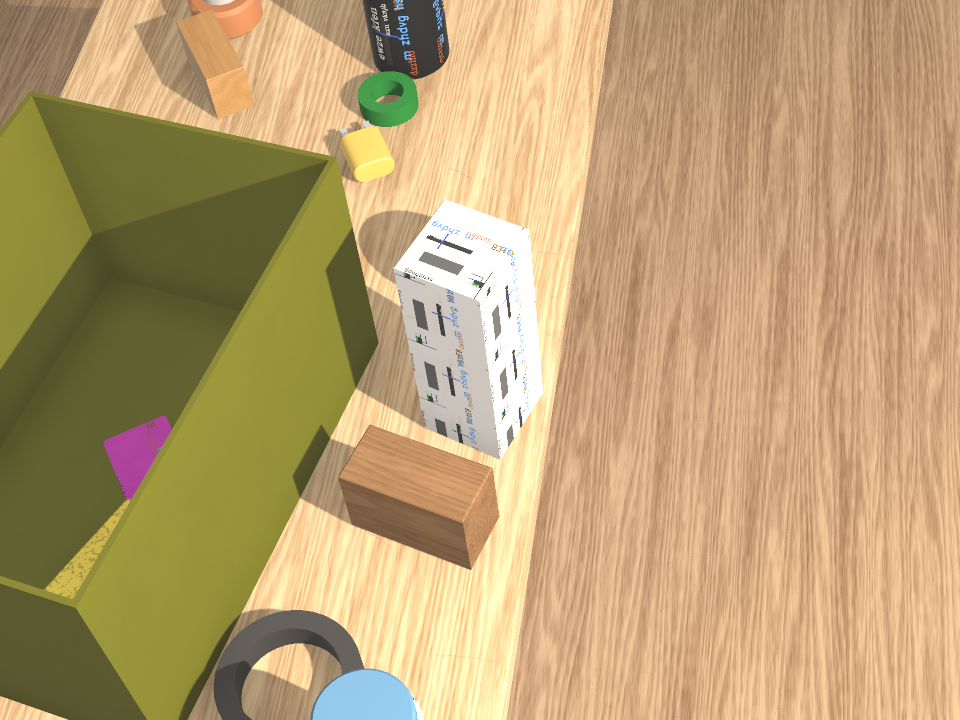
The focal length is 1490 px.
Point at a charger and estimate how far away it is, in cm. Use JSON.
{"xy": [366, 153], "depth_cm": 135.4}
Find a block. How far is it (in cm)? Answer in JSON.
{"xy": [420, 496], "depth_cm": 107.2}
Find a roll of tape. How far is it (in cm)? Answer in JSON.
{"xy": [392, 109], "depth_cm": 139.1}
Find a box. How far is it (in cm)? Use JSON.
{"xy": [472, 326], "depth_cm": 104.1}
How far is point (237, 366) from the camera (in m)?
1.000
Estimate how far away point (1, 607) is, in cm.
91.9
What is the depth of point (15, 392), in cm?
121.6
